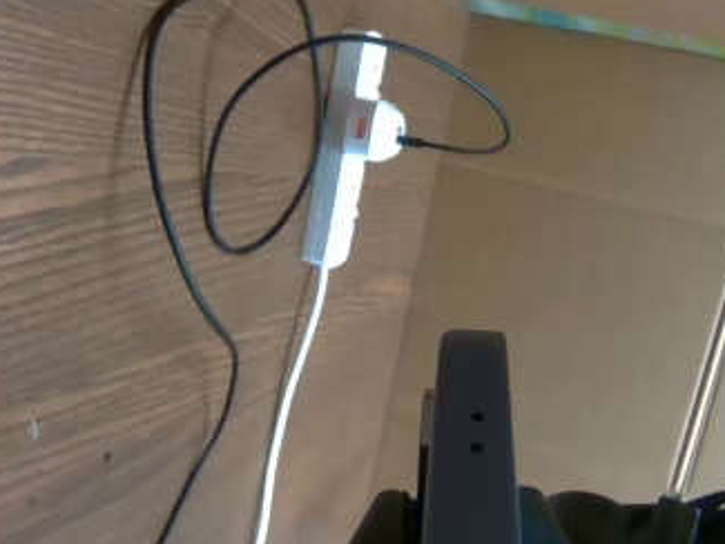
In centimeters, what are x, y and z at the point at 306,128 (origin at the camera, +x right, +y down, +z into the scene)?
(-4.4, -11.7, 59.9)

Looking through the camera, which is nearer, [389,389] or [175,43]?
[175,43]

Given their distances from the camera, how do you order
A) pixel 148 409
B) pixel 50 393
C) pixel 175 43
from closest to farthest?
pixel 50 393
pixel 175 43
pixel 148 409

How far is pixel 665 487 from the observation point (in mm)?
987

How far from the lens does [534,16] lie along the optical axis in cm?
96.2

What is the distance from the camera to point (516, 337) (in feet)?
3.403

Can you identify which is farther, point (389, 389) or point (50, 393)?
point (389, 389)

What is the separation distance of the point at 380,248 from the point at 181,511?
0.418 m

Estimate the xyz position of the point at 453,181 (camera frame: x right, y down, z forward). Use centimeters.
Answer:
(13.5, -13.1, 104.6)

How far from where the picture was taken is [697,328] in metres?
0.950

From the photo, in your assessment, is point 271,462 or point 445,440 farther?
point 271,462

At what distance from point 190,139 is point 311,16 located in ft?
0.562

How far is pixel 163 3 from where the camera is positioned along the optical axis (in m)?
0.395

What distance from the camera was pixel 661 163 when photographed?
0.943 meters

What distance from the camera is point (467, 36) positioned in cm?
101.2

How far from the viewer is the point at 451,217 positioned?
1053 millimetres

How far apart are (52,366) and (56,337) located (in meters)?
0.015

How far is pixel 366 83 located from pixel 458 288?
490 mm

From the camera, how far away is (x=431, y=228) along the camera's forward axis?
106.2 centimetres

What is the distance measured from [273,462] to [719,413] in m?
0.626

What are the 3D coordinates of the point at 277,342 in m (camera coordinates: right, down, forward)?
(-0.073, 0.062, 0.651)

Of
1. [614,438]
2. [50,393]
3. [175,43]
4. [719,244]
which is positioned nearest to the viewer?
[50,393]

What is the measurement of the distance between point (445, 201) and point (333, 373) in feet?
1.149
